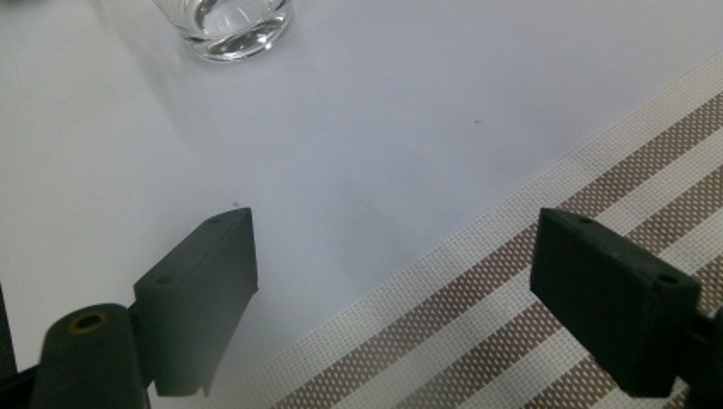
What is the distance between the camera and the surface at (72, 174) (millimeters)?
182 millimeters.

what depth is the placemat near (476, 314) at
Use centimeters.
13.6 centimeters.

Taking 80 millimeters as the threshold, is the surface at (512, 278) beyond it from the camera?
Yep.

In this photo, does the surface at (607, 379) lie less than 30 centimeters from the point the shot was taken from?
Yep.

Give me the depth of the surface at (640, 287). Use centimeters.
6.4 centimeters.

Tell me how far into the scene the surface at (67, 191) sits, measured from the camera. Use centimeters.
17.9 centimeters.

